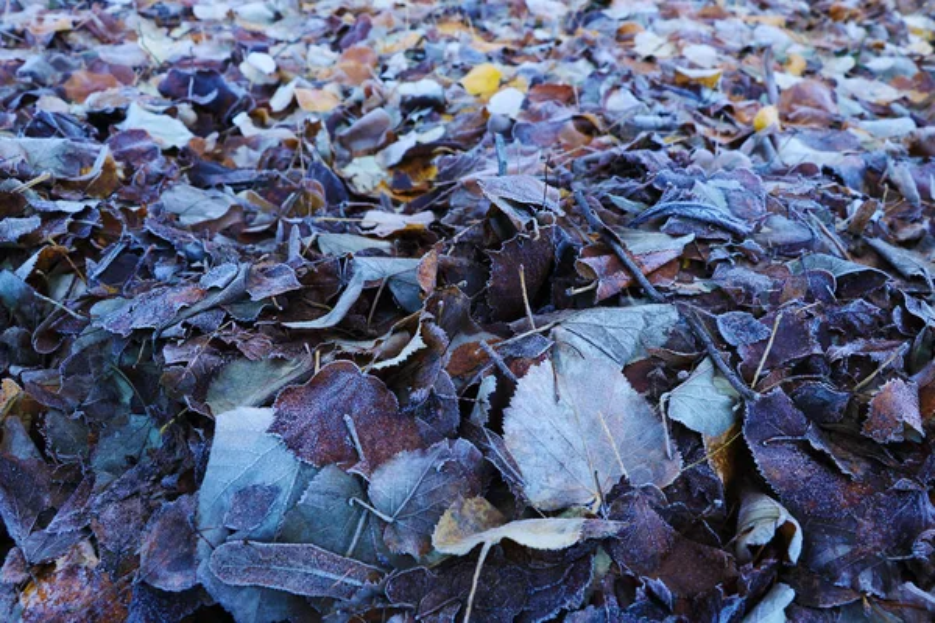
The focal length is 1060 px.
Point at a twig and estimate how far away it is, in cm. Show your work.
Location: (661, 298)
Endpoints: (575, 190), (755, 399)
Apparent size = sqrt((755 - 575)^2 + (399 - 190)^2) = 276 px
Actual size ≈ 13.6 cm
Distance = focal length * actual size / apparent size = 1060 * 13.6 / 276 = 52.2 cm
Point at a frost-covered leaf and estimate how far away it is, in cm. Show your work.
Location: (521, 531)
Endpoints: (435, 528), (616, 530)
Apparent size = sqrt((616 - 435)^2 + (530 - 528)^2) = 181 px
Actual size ≈ 7.1 cm
Distance = focal length * actual size / apparent size = 1060 * 7.1 / 181 = 41.6 cm
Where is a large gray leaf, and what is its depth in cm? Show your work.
Location: (583, 432)
Endpoints: (511, 401), (677, 475)
Apparent size = sqrt((677 - 511)^2 + (475 - 401)^2) = 182 px
Actual size ≈ 7.7 cm
Distance = focal length * actual size / apparent size = 1060 * 7.7 / 182 = 44.8 cm
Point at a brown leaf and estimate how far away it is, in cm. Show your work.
Location: (343, 419)
Endpoints: (275, 405), (418, 433)
Apparent size = sqrt((418 - 275)^2 + (433 - 405)^2) = 146 px
Actual size ≈ 6.2 cm
Distance = focal length * actual size / apparent size = 1060 * 6.2 / 146 = 45.0 cm
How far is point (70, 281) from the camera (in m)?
0.587
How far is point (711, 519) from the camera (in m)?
0.440
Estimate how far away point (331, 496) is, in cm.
43.7
